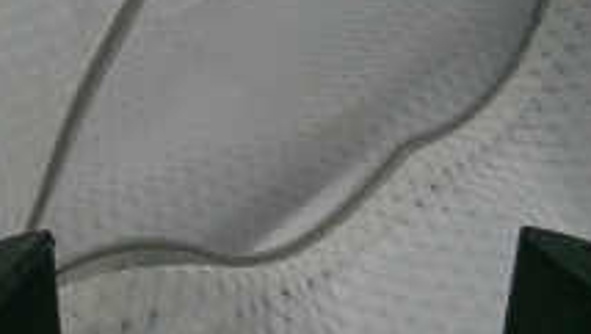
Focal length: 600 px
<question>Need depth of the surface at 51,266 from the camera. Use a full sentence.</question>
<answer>The depth of the surface at 51,266 is 91mm.</answer>
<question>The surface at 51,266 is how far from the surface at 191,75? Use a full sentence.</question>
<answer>Taking depth into account, the surface at 191,75 and the surface at 51,266 are 147mm apart.</answer>
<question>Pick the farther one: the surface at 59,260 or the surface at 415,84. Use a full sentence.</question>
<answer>For the surface at 59,260 versus the surface at 415,84, the deeper object is the surface at 415,84.</answer>
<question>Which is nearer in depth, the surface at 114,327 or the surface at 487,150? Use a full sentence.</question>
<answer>Of the surface at 114,327 and the surface at 487,150, the shallower in depth is the surface at 114,327.</answer>
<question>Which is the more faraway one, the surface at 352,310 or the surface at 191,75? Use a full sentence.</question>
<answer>For the surface at 352,310 versus the surface at 191,75, the deeper object is the surface at 191,75.</answer>
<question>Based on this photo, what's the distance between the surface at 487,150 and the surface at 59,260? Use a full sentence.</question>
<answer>In the real scene, the surface at 487,150 and the surface at 59,260 are separated by 136mm, point to point.</answer>
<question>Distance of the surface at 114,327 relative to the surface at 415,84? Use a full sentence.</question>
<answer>Measured in 3D, the distance from the surface at 415,84 to the surface at 114,327 is 131mm.</answer>
